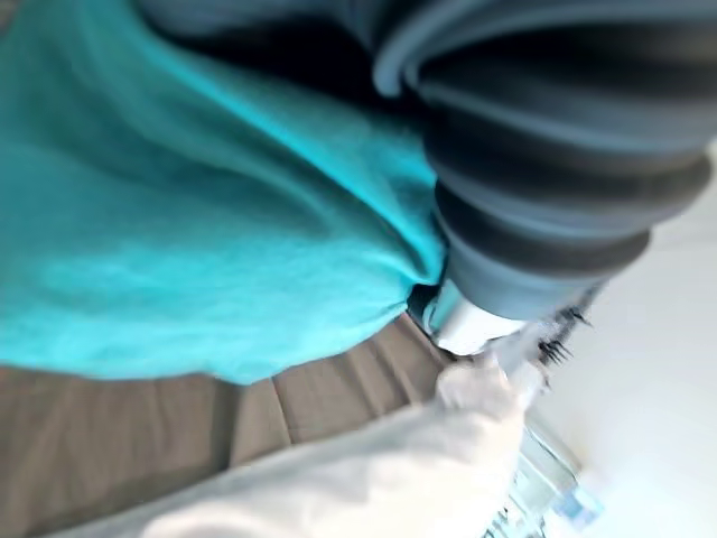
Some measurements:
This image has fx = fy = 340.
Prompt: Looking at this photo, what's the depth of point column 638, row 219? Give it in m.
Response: about 0.070 metres

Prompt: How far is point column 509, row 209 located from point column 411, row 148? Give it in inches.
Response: about 1.1 inches

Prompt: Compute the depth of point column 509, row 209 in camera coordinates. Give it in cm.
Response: about 7.3 centimetres

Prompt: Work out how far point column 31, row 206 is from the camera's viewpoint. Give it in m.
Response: about 0.099 metres

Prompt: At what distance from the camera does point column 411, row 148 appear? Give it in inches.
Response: about 3.4 inches

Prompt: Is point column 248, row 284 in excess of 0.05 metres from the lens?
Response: yes

